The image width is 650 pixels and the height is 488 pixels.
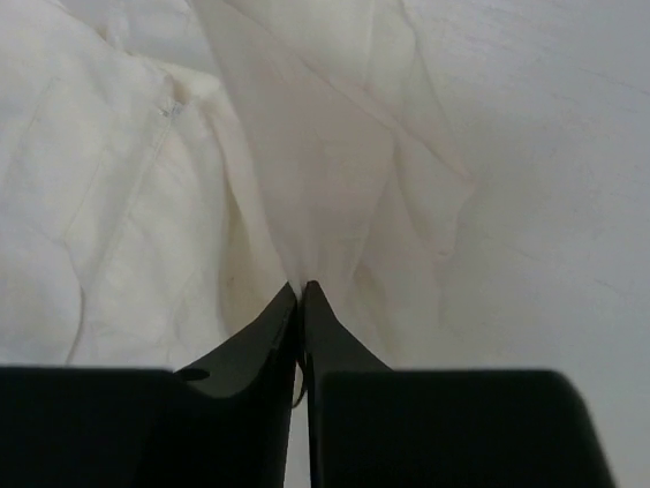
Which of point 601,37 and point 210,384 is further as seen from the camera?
point 601,37

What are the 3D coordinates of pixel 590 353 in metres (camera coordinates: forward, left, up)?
(0.274, -0.162, -0.067)

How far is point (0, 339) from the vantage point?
305 mm

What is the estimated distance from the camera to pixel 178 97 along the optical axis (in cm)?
21.3

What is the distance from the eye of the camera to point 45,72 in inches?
8.89

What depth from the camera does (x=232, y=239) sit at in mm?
230

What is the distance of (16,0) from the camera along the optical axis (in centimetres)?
21.4

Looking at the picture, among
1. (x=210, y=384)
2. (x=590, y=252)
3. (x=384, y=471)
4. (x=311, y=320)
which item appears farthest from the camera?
(x=590, y=252)

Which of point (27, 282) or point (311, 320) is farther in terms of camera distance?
point (27, 282)

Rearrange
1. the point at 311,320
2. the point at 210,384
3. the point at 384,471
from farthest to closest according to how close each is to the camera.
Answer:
the point at 311,320 > the point at 210,384 > the point at 384,471

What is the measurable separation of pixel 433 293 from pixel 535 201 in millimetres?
76

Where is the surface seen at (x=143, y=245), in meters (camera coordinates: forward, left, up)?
(0.241, 0.098, -0.001)

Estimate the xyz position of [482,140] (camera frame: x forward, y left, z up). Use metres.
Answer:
(0.227, -0.079, 0.052)

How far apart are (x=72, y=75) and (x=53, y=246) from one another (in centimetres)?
9.9

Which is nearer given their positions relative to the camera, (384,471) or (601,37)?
(384,471)

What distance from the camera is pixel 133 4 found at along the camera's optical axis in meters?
0.205

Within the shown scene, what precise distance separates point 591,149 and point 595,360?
0.443 feet

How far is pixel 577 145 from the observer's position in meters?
0.221

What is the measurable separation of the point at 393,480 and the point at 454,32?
21.8cm

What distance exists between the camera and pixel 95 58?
0.218m

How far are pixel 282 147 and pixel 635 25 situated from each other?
164 millimetres

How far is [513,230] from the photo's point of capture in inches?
9.70

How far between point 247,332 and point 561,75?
194 mm
